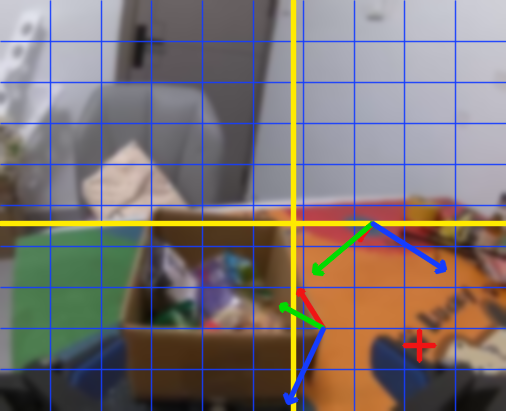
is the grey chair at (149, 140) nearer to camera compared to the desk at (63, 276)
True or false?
false
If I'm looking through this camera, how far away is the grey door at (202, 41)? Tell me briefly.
192.5 cm from the camera.
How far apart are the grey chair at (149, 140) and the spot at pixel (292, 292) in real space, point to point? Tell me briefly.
About 94.5 cm.
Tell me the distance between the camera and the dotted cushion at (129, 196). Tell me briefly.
Around 106.7 cm.
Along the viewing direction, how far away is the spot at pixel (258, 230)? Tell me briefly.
Its depth is about 45.3 cm.
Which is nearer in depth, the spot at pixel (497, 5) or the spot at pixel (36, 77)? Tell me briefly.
The spot at pixel (497, 5) is closer.
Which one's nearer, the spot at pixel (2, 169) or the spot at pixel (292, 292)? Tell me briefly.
The closer one is the spot at pixel (292, 292).
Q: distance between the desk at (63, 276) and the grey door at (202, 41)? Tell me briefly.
Approximately 179.6 cm.
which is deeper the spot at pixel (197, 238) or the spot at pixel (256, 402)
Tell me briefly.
The spot at pixel (197, 238), by depth.
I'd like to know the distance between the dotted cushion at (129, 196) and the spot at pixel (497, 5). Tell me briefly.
Approximately 132.9 cm.
